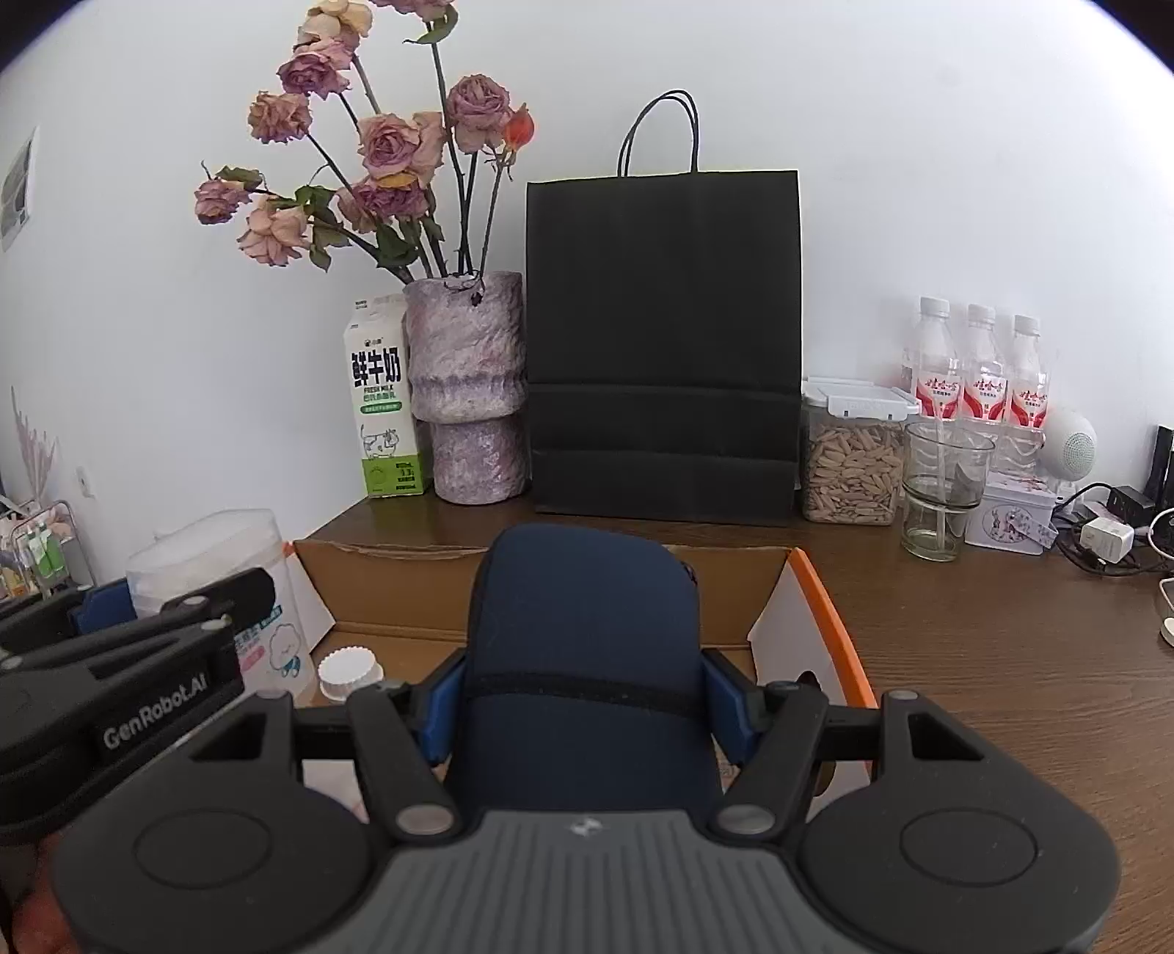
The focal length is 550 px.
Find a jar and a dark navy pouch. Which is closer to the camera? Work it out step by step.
Jar: pixel (203, 557), depth ~ 15.1 cm
Dark navy pouch: pixel (582, 646), depth ~ 12.7 cm
Compare the depths: 12.7 < 15.1
Closer to the camera: dark navy pouch
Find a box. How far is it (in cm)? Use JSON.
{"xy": [821, 616], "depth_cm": 24.0}
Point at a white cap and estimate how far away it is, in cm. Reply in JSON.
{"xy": [350, 672], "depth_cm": 26.1}
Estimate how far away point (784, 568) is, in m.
0.303
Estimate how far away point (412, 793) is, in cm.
6.0
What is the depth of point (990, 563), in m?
0.407
